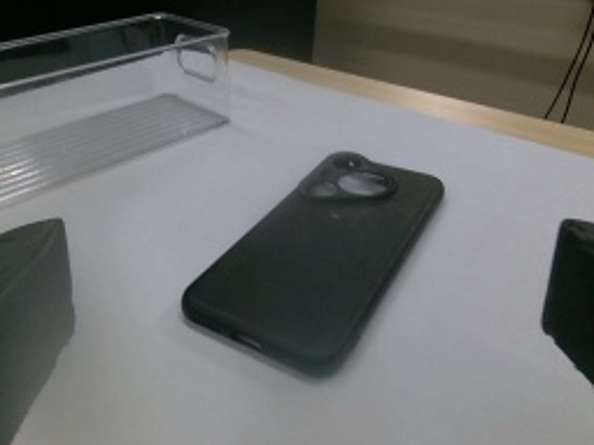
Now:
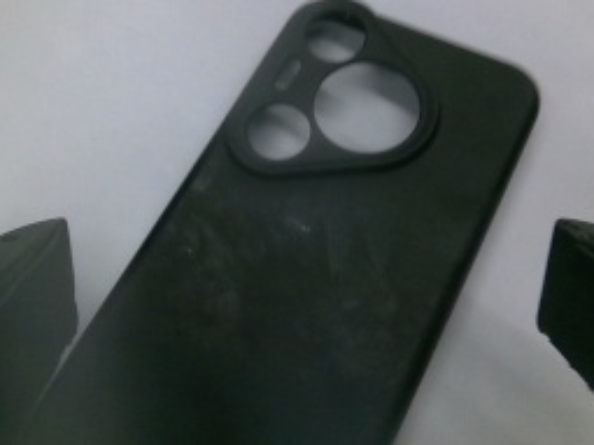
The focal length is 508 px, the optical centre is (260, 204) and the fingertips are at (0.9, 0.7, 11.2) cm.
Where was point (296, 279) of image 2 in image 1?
[333, 230]
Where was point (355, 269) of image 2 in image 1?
[361, 227]
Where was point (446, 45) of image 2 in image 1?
[398, 169]
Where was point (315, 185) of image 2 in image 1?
[341, 204]
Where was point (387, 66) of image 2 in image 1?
[372, 172]
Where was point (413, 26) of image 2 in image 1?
[382, 161]
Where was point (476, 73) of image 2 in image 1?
[412, 174]
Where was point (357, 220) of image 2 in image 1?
[362, 214]
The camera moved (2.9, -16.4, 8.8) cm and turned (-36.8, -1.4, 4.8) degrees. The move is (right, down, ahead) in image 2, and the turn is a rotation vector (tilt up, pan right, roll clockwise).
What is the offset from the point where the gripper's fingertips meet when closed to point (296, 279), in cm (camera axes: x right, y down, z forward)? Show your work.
Match in image 1: (333, 230)
Lens distortion: small
With the camera's turn undone = (333, 230) rotated by (36.8, 1.4, -4.8) degrees = (349, -146)
Parallax in y = -146 - 279 = -425 px
Pixels from centre = -146 - 204 = -350 px
Depth = (focal length × move down - pixels from centre × move ahead) / parallax = (508 × (-16.4) - (-350) × 8.8) / (-425) = (-8331.2 - (-3080)) / (-425) = -5251.2 / (-425) = 12.4 cm
Right of the camera = (x - centre x) × depth / focal length = (296 - 260) × 12.4 / 508 = 0.9 cm
Down from the camera = (y - centre y) × depth / focal length = (279 - 204) × 12.4 / 508 = 1.8 cm
Offset = (right, down, depth) - fingertips = (0.9, 1.8, 12.4) - (0.9, 0.7, 11.2) = (0.0, 1.1, 1.2) cm
Would the fingertips close on that exact spot? maybe
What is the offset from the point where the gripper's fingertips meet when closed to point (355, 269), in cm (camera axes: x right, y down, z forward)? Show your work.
Match in image 1: (361, 227)
Lens distortion: small
With the camera's turn undone = (361, 227) rotated by (36.8, 1.4, -4.8) degrees = (383, -154)
Parallax in y = -154 - 269 = -423 px
Pixels from centre = -154 - 204 = -358 px
Depth = (focal length × move down - pixels from centre × move ahead) / parallax = (508 × (-16.4) - (-358) × 8.8) / (-423) = (-8331.2 - (-3150.4)) / (-423) = -5180.8 / (-423) = 12.2 cm
Right of the camera = (x - centre x) × depth / focal length = (355 - 260) × 12.2 / 508 = 2.3 cm
Down from the camera = (y - centre y) × depth / focal length = (269 - 204) × 12.2 / 508 = 1.6 cm
Offset = (right, down, depth) - fingertips = (2.3, 1.6, 12.2) - (0.9, 0.7, 11.2) = (1.4, 0.9, 1.0) cm
Would the fingertips close on that exact spot? maybe
